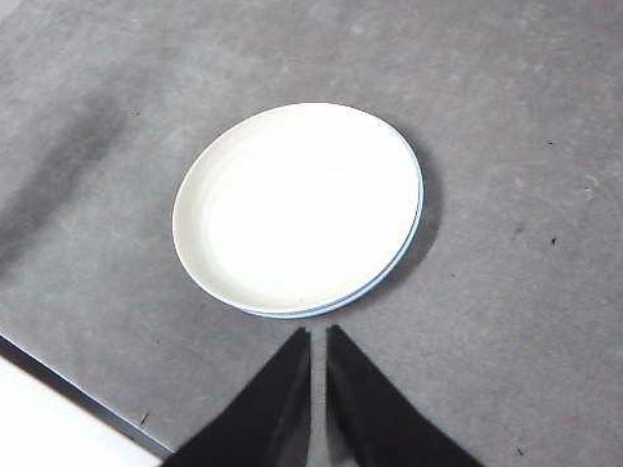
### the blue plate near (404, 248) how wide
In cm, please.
21.1 cm

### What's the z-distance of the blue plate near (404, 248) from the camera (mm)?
435 mm

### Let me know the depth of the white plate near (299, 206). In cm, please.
49.0 cm

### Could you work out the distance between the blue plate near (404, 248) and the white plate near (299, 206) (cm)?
10.3 cm

